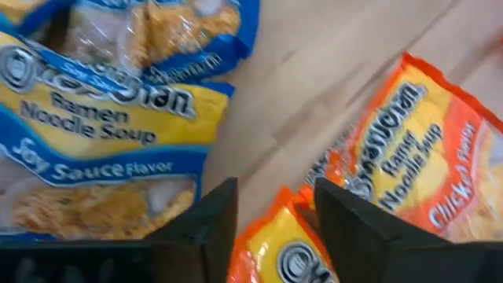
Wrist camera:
Q1. Should a rope on the orange packet seen at (416, 160) be pulled leftwards to centre it in the frame?
(1) yes
(2) no
A1. (1) yes

Q2. Counting the blue-and-yellow noodle packet seen at (107, 137) and the orange packet seen at (416, 160), how many lie further right in the image than the orange packet seen at (416, 160): none or one?
(1) one
(2) none
A2. (2) none

Q3. After mirroring the image top-to-bottom, on which side of the gripper, left or right, would the blue-and-yellow noodle packet seen at (107, 137) sit?
(1) left
(2) right
A3. (1) left

